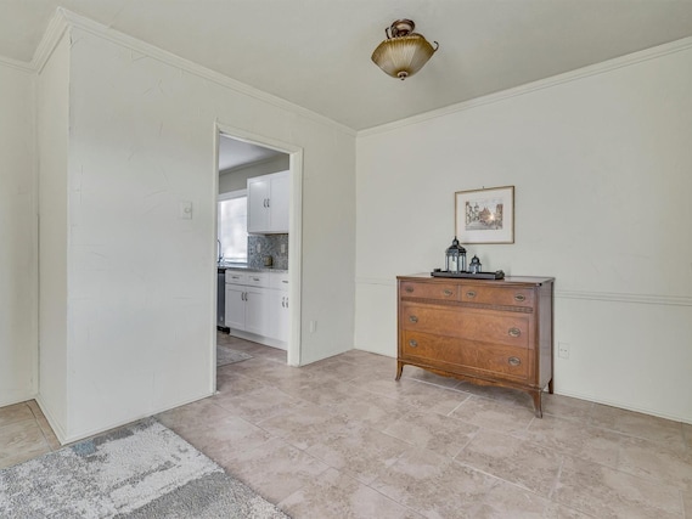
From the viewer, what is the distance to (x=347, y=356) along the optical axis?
3988mm

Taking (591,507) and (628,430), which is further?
(628,430)

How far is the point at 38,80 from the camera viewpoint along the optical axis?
9.02ft

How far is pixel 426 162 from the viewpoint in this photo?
146 inches

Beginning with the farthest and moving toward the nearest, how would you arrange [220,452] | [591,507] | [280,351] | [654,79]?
1. [280,351]
2. [654,79]
3. [220,452]
4. [591,507]

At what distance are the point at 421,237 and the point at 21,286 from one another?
3.37 metres

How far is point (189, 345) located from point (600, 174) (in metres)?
3.32

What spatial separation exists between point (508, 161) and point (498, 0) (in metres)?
1.40

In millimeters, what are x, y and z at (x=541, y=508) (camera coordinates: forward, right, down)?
(1634, 871, 1109)

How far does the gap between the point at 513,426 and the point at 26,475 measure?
2.75 m

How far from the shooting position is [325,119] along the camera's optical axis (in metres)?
3.83

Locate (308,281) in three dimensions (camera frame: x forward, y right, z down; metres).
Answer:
(3.73, -0.38, 0.22)

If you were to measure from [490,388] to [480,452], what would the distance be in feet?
3.51

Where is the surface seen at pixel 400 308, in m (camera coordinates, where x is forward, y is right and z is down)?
(3.21, 0.48, 0.42)

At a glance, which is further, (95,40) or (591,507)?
(95,40)

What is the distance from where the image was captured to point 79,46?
2.21 metres

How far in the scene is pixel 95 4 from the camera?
2081 mm

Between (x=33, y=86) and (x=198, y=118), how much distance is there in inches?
50.2

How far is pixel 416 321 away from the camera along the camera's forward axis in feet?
10.2

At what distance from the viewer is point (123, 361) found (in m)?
2.41

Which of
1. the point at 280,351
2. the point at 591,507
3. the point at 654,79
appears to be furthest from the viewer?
the point at 280,351

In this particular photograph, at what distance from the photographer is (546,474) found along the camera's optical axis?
6.18ft

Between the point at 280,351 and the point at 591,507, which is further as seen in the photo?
the point at 280,351
